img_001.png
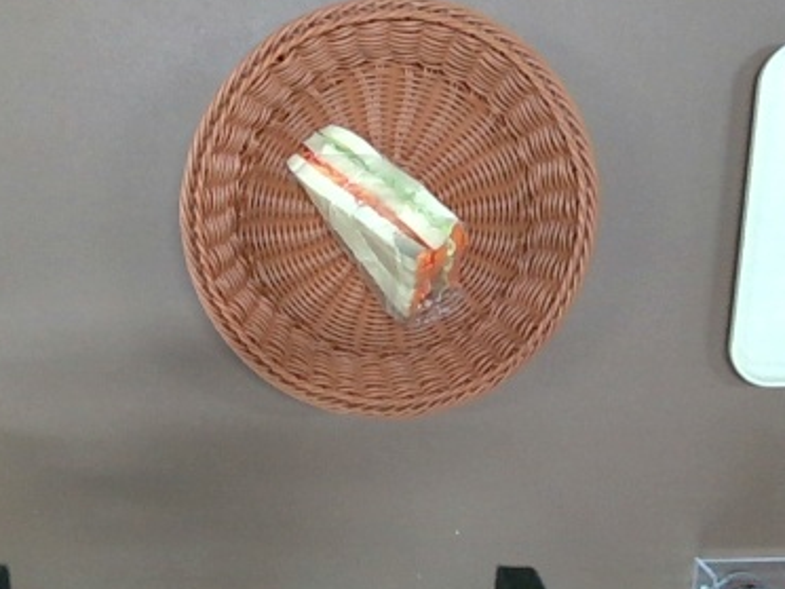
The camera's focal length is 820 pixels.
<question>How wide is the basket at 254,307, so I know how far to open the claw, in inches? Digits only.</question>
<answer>11.6</answer>
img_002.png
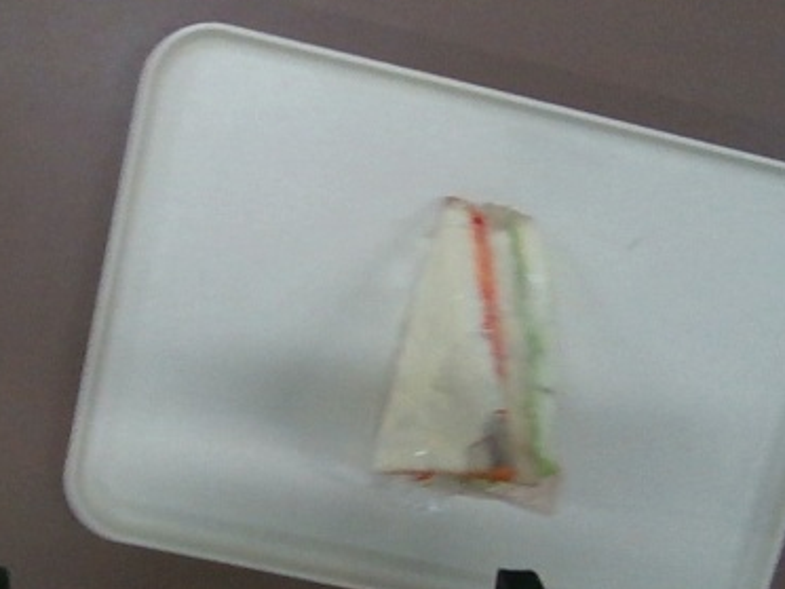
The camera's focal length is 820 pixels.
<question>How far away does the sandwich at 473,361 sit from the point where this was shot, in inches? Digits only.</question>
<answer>16.6</answer>
